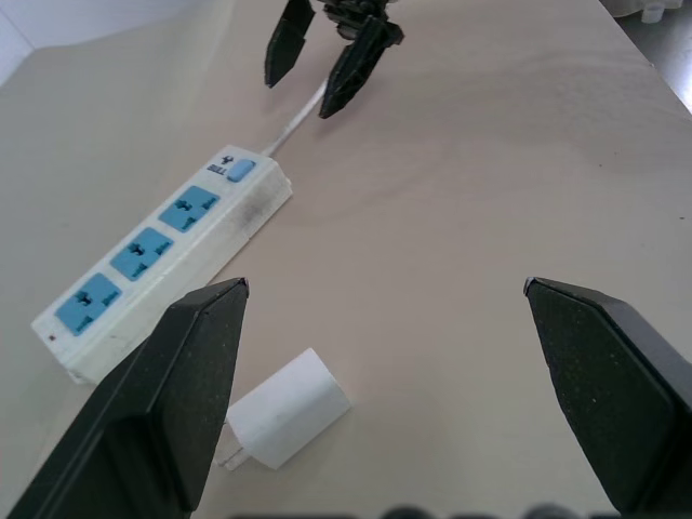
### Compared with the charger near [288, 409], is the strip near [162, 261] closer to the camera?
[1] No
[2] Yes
1

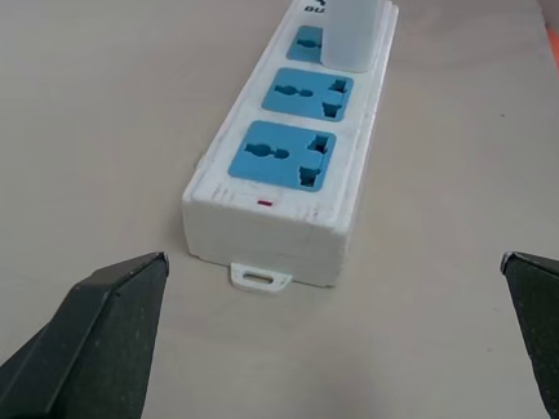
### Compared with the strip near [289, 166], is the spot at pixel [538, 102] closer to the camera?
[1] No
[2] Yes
1

